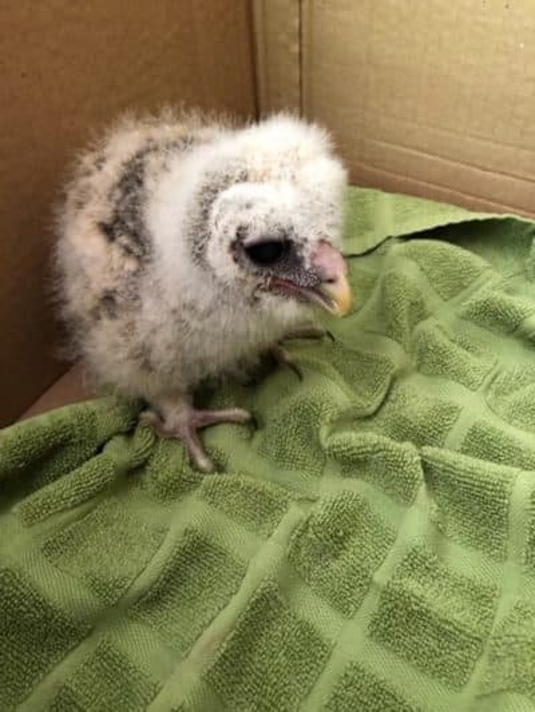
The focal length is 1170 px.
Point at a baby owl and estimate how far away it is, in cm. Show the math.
Position in the image: (197, 255)
Endpoints: (109, 386), (290, 119)
Size in the image = √((290 - 109)² + (386 - 119)²) = 323 px
Actual size ≈ 13.0 cm
Distance = focal length · actual size / size in the image = 1170 · 13.0 / 323 = 47.1 cm
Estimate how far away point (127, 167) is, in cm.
48.6
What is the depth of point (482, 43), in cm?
55.0
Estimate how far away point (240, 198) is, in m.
0.431
